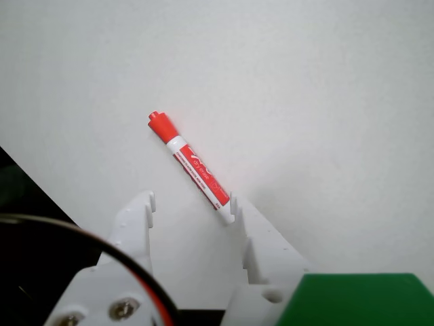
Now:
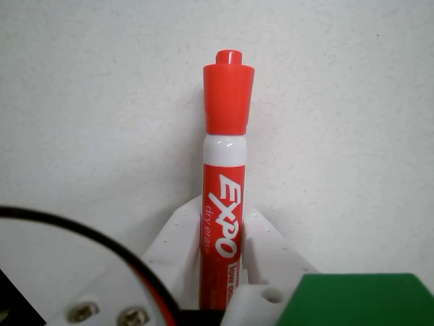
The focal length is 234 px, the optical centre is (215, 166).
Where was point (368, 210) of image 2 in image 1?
[283, 150]
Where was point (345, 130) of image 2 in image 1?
[248, 112]
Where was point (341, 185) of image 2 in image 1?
[261, 141]
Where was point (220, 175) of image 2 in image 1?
[189, 154]
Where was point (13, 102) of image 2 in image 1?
[95, 155]
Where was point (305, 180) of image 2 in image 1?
[241, 146]
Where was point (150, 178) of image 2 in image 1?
[165, 171]
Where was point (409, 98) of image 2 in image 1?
[272, 84]
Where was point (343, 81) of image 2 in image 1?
[235, 90]
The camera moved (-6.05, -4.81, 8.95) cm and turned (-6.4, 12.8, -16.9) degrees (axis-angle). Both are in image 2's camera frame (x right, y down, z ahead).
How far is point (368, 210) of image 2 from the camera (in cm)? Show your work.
Match in image 1: (283, 150)
Lens distortion: small
With the camera's turn undone = (283, 150) rotated by (6.4, -12.8, 16.9) degrees = (235, 137)
Disparity in x = 235 − 368 = -133 px
Pixels from centre = 235 − 215 = 20 px
Depth = (focal length × move right − pixels from centre × move ahead) ÷ disparity = (234 × (-6.05) − 20 × 8.95) ÷ (-133) = (-1415.7 − 179) ÷ (-133) = -1594.7 ÷ (-133) = 12.0 cm
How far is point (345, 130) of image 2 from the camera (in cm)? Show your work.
Match in image 1: (248, 112)
Lens distortion: small
With the camera's turn undone = (248, 112) rotated by (6.4, -12.8, 16.9) degrees = (215, 89)
Disparity in x = 215 − 345 = -130 px
Pixels from centre = 215 − 215 = 0 px
Depth = (focal length × move right − pixels from centre × move ahead) ÷ disparity = (234 × (-6.05) − 0 × 8.95) ÷ (-130) = (-1415.7 − 0) ÷ (-130) = -1415.7 ÷ (-130) = 10.9 cm
